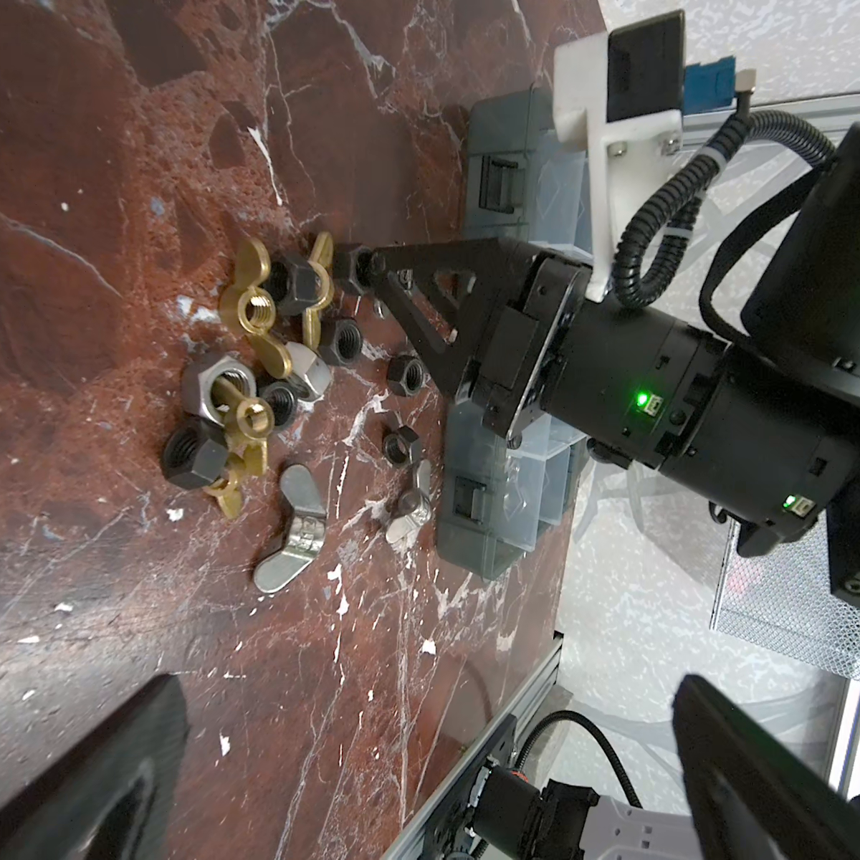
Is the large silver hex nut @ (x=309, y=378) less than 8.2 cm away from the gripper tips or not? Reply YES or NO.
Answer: NO
